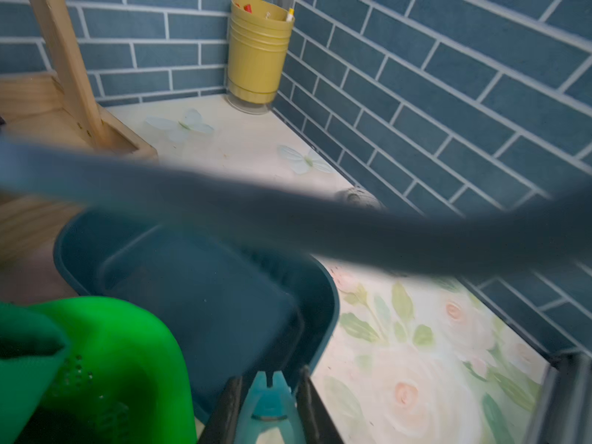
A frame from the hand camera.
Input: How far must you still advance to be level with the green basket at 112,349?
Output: ~0.050 metres.
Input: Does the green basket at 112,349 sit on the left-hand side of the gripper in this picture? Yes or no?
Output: Yes.
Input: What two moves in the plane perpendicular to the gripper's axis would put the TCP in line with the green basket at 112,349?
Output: 0.099 metres left, then 0.042 metres down.
